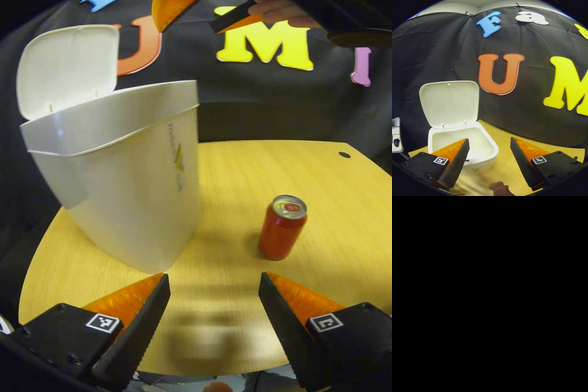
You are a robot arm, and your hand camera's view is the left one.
distance to the surface at 336,90 minus distance to the surface at 127,264	6.6 in.
the pop can seen at 281,226 depth from viewpoint	9.0 in.
the surface at 190,295 observed depth	9.7 in.
the surface at 223,344 z distance from camera	7.0 in.
the surface at 135,296 vs the bin seen at 124,179 closest	The surface at 135,296.
the surface at 110,254 distance from viewpoint	11.8 in.
estimated depth of the surface at 328,310	2.7 in.
